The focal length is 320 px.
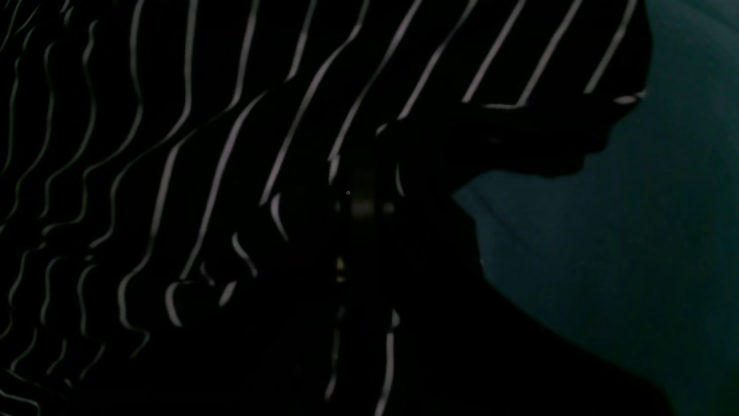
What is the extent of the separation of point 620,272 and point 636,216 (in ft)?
0.095

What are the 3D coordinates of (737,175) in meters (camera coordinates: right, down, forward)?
(0.184, -0.016, 0.155)

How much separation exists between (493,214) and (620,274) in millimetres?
67

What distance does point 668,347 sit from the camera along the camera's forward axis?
0.492 ft

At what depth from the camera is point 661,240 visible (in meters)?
0.155

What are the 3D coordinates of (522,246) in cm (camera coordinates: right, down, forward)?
(7.7, 1.9, 16.0)

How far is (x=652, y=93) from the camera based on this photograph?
0.161 metres

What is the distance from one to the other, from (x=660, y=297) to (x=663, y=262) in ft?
0.055

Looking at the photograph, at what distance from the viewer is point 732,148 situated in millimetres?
156

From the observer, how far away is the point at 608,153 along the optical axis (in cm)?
16.0

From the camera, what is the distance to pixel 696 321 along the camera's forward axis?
0.150 metres

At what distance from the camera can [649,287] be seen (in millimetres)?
153

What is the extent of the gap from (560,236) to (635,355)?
0.216ft

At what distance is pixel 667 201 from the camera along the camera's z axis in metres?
0.156

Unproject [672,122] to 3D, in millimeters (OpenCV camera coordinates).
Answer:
(154, -44, 159)

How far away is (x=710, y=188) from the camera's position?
0.155 meters

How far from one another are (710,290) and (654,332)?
0.034 meters

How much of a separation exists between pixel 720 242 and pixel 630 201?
4.7cm
